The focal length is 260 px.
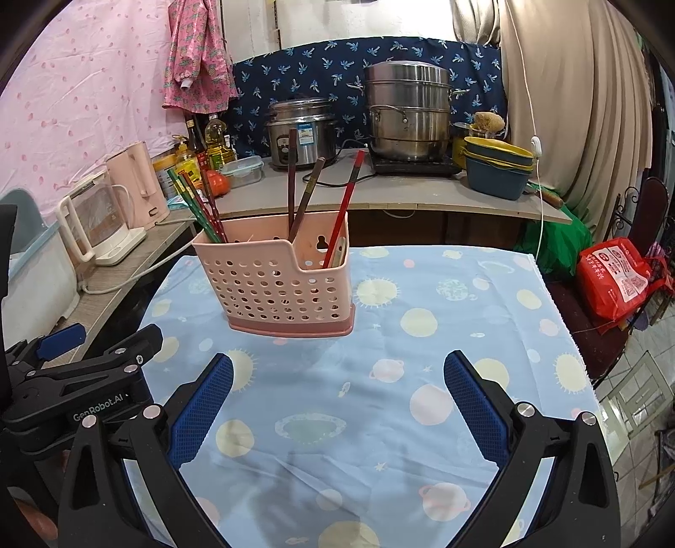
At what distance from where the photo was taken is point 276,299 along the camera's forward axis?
0.308m

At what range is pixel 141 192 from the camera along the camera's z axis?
0.512 metres

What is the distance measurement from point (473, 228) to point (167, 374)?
2.761ft

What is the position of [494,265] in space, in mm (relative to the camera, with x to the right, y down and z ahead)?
(286, -34, 421)

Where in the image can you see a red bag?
[616,283]

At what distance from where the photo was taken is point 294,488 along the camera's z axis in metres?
0.191

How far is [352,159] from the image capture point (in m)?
0.947

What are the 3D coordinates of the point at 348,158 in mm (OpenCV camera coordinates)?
(37, -501, 962)

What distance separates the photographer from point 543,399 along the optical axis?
21.7cm

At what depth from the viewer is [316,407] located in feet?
0.856

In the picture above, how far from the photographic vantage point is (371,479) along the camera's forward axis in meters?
0.194

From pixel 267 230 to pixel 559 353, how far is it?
1.431 ft

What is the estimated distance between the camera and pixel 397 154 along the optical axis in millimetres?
719

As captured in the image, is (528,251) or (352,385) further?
(528,251)

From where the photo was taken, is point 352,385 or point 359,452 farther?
point 352,385

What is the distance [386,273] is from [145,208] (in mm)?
641

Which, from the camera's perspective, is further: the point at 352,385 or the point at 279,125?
the point at 279,125

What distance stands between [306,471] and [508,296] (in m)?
0.376
